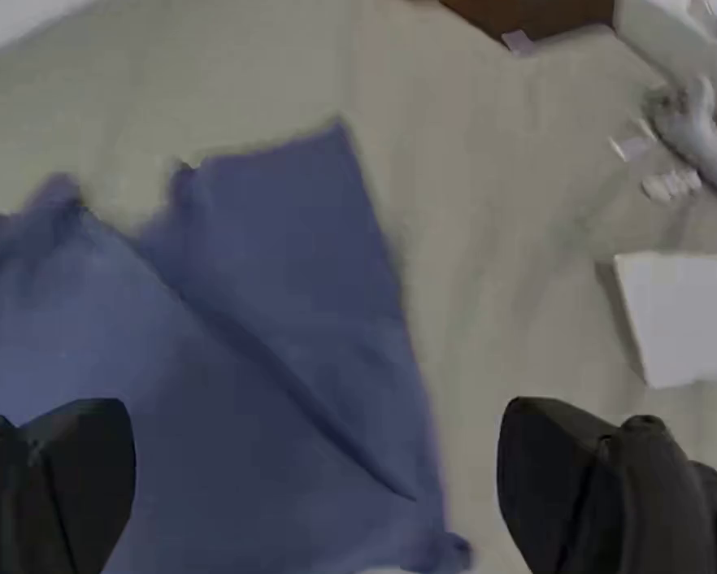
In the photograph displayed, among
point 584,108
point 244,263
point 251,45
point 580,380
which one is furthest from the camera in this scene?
point 251,45

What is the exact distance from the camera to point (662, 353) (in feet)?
0.81

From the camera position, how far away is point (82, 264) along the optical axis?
347 mm

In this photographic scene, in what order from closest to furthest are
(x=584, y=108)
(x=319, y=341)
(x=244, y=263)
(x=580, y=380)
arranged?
(x=580, y=380), (x=319, y=341), (x=244, y=263), (x=584, y=108)

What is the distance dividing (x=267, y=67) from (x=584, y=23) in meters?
0.38

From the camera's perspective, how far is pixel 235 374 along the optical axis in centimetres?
28.4

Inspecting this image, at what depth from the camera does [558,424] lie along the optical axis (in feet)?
0.30

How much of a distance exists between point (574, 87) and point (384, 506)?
15.33 inches

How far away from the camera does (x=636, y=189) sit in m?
0.32

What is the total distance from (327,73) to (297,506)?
397mm

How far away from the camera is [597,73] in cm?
39.2

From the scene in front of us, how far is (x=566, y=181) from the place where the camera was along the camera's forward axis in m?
0.33

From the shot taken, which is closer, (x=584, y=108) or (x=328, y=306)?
(x=328, y=306)

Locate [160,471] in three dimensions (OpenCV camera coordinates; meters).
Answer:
(-0.117, 0.117, 0.254)

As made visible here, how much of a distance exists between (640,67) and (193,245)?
47.2 cm

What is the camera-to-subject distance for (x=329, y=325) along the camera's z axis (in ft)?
0.97

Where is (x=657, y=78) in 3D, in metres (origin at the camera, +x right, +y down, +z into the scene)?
(0.315, -0.197, 0.380)

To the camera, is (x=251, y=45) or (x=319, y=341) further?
(x=251, y=45)

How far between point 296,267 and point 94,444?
0.24 meters

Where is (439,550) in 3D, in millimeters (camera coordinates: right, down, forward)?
(44, 138, 218)

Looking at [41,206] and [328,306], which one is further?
[41,206]

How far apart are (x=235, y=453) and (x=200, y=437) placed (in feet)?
0.08

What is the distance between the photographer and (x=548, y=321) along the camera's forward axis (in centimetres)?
27.7
